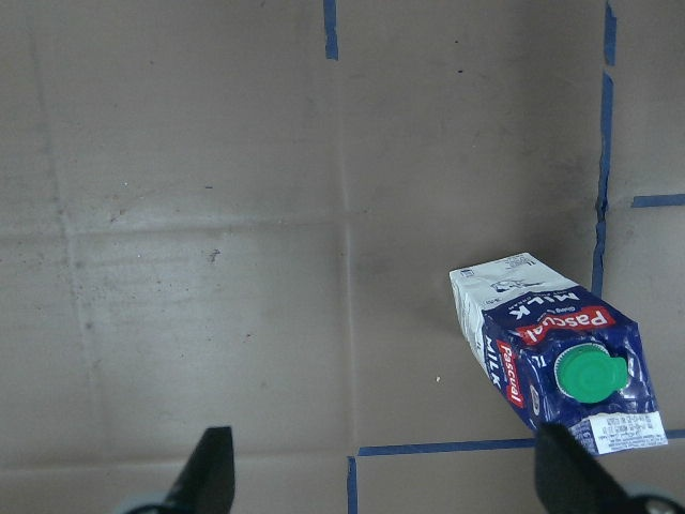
Is the fingertip distance to the green cap shorter than 200 millimetres?
Yep
